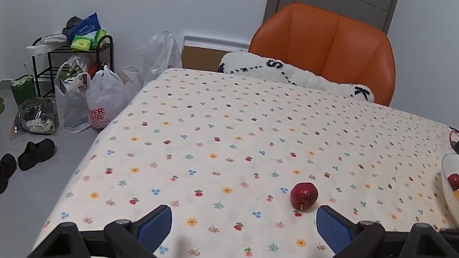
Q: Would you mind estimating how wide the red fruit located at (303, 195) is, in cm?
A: 2.7
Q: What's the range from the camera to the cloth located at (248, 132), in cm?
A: 30.9
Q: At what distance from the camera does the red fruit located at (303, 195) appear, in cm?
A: 21.2
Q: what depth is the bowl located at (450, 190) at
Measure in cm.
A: 22.3
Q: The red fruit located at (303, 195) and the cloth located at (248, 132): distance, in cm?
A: 12.3
